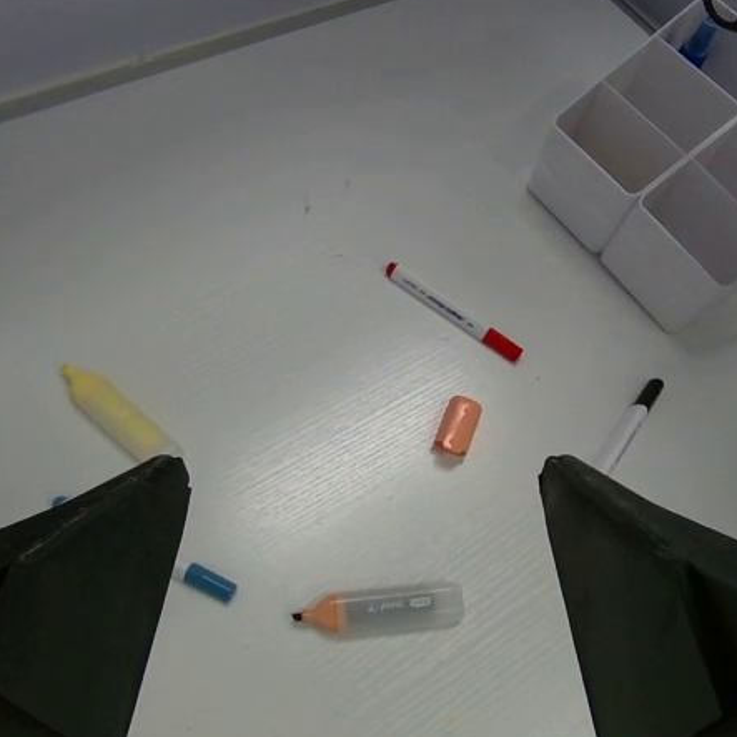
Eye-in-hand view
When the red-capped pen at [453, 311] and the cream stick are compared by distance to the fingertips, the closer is the cream stick.
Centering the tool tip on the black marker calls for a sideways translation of 0.181m right.
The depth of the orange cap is 0.442m.
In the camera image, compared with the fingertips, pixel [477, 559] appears lower.
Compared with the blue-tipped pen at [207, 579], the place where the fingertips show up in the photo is higher.
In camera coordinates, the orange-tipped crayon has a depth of 0.385m.
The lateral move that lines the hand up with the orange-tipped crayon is 0.002m right.
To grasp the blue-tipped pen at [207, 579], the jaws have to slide left.
